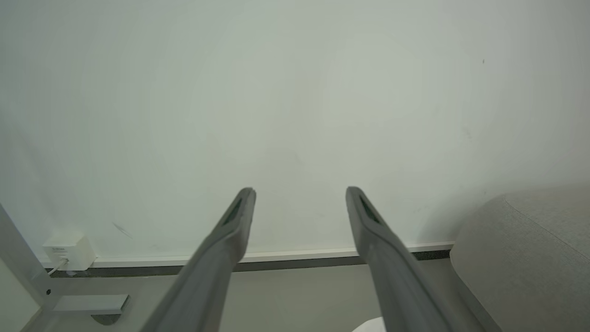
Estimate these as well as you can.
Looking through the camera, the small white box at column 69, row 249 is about 21.9 inches away.
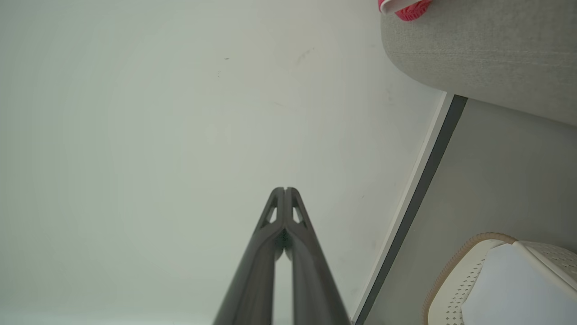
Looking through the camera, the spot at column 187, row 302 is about 33.4 inches away.
